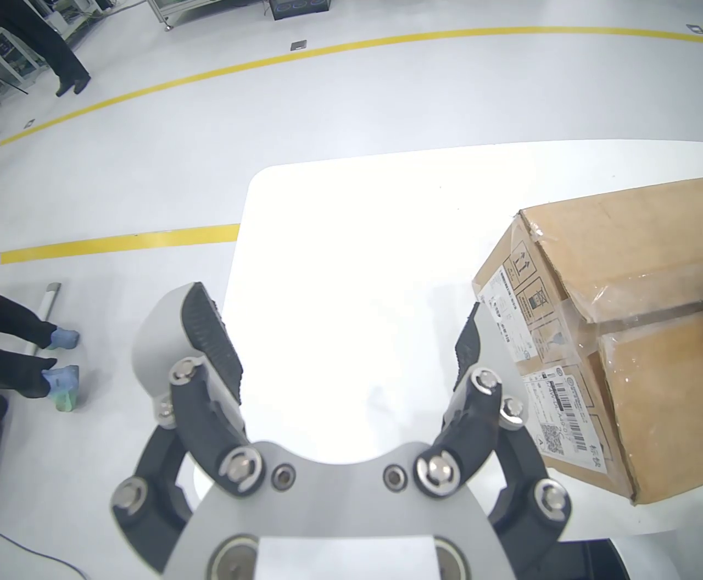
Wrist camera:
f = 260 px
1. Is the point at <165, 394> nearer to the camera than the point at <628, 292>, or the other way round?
That would be the point at <165, 394>.
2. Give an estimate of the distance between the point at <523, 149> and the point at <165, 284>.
About 1.435m, straight-line.
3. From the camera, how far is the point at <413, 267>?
Looks like 0.408m.
